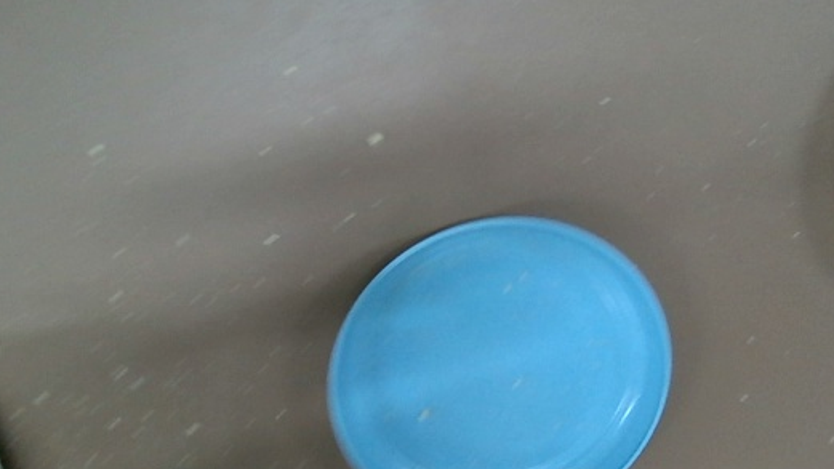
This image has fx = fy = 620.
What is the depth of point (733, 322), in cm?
39.3
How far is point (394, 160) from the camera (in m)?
0.347
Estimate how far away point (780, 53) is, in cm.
35.2
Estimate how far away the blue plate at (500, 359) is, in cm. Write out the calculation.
Actual size ≈ 20.1 cm
Opposite edges: (348, 458), (649, 287)
Size in the image = √((649 - 348)² + (458 - 287)²) = 346 px
Depth = focal length × actual size / size in the image = 620 × 20.1 / 346 = 36.0 cm
